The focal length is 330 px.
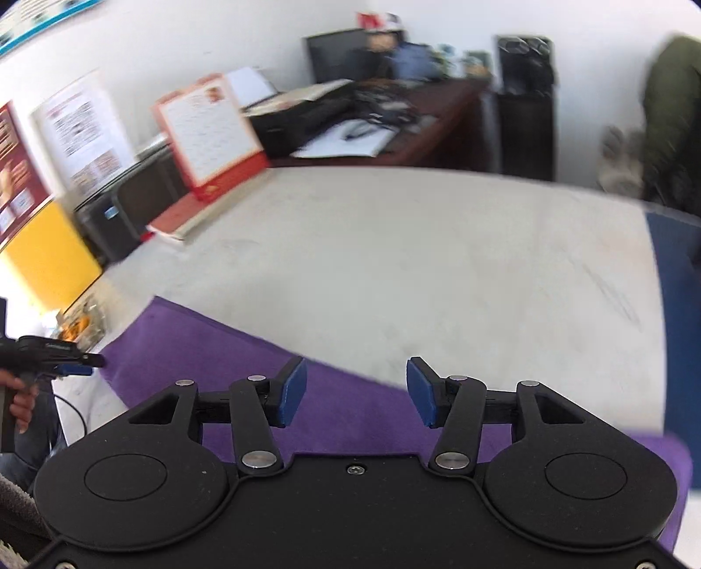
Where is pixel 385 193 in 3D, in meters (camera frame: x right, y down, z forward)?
(0.048, -0.148, 0.501)

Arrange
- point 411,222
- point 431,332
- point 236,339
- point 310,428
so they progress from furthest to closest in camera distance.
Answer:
point 411,222, point 236,339, point 431,332, point 310,428

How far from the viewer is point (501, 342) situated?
0.258m

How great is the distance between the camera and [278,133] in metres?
0.815

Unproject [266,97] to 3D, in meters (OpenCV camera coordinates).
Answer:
(-0.320, -0.681, 1.003)

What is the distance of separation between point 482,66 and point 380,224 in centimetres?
147.8

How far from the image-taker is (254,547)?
0.110ft

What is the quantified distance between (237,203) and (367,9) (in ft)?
5.718

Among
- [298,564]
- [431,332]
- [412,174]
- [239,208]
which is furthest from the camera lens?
[239,208]

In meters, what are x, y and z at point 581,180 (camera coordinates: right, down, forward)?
(1.281, -0.608, 1.464)

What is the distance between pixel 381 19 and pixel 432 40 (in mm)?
349

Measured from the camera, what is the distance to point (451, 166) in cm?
137.7

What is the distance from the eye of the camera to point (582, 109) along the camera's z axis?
121.6 centimetres

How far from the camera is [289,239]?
47.1cm

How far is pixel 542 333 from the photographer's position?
25.2 centimetres

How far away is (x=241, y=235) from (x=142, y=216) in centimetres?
32.3

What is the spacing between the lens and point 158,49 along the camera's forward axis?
27.74 inches

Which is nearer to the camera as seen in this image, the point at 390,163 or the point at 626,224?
the point at 626,224

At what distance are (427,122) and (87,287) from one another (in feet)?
3.247

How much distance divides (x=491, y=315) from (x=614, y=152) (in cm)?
174.6

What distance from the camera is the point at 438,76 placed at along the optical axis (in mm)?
1356

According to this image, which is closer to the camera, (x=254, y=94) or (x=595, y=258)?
(x=595, y=258)
